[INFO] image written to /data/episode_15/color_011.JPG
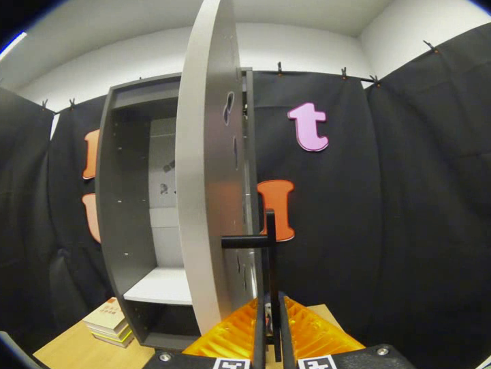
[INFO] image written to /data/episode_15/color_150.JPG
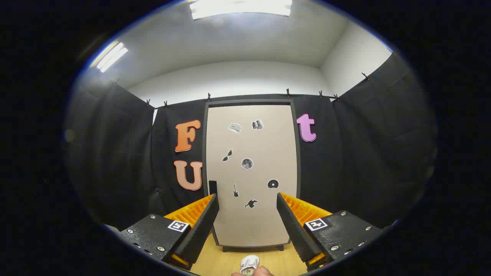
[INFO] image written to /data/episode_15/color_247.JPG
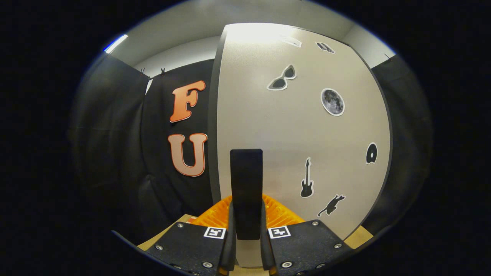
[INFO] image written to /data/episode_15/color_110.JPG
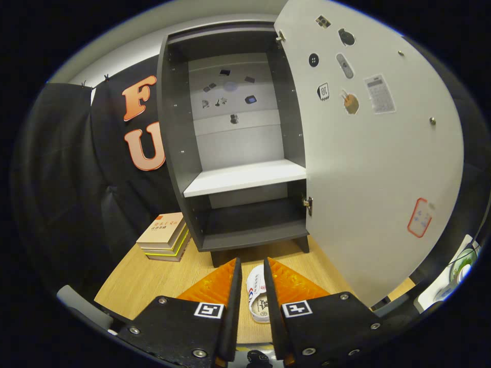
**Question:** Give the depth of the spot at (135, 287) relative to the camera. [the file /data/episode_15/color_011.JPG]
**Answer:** about 0.479 m

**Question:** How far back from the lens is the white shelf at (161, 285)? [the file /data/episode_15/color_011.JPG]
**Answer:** about 0.500 m

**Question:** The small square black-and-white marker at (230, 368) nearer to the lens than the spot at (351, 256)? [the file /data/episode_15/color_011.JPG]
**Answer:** yep

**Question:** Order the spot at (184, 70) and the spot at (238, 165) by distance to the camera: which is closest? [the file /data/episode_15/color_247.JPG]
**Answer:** the spot at (238, 165)

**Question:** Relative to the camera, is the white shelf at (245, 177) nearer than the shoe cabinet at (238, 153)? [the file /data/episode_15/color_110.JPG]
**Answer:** yep

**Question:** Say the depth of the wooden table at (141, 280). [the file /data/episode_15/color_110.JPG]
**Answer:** about 0.418 m

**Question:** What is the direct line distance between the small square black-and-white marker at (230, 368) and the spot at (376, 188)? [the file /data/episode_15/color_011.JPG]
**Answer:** about 1.112 m

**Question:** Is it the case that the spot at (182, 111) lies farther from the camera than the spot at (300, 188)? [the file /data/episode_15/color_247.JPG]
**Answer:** yep

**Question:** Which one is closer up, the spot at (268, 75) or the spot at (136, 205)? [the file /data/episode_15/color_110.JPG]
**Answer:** the spot at (268, 75)

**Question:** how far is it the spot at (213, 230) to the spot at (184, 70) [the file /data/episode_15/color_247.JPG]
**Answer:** about 1.132 m

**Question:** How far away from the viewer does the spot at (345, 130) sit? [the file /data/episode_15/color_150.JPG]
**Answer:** about 0.938 m

